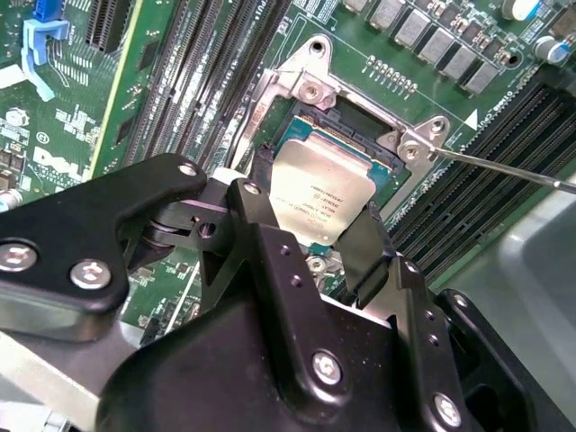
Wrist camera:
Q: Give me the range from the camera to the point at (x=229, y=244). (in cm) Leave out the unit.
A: 10.9
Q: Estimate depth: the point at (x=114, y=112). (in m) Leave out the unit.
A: 0.112
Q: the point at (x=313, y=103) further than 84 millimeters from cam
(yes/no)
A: Yes.
